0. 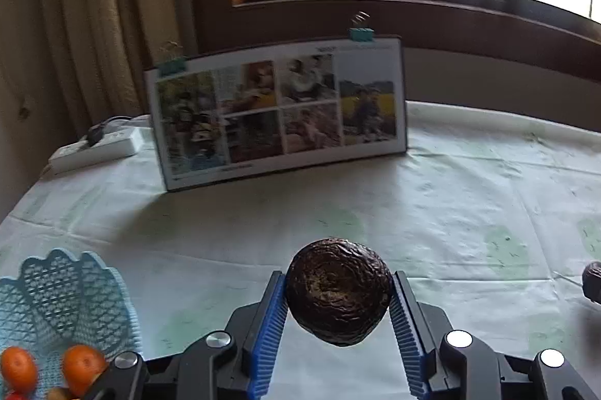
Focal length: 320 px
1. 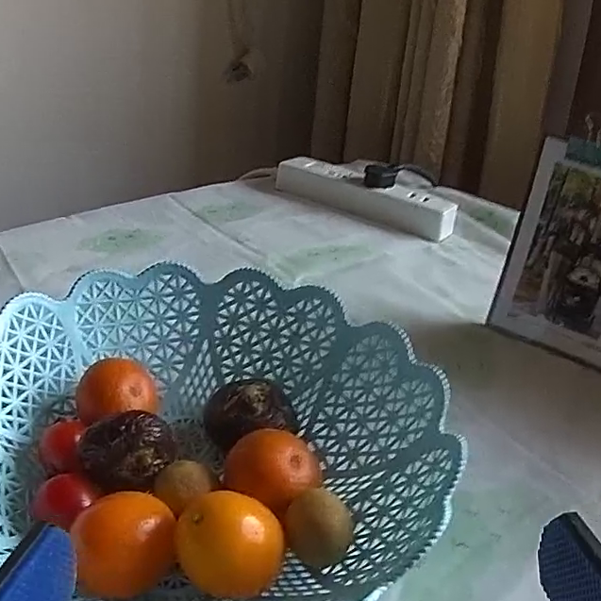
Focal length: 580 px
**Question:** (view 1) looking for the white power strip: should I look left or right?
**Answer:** right

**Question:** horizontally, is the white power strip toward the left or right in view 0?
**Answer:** left

